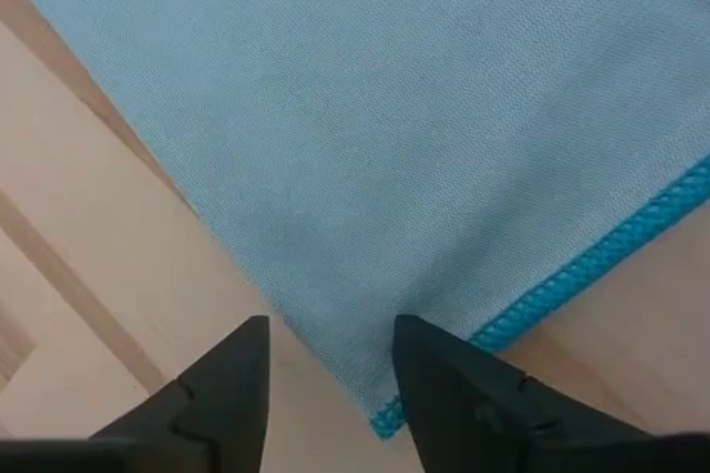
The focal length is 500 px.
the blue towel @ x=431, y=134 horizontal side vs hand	right
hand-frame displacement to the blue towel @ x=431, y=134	right by 2.1 cm / up by 4.0 cm / forward by 1.5 cm
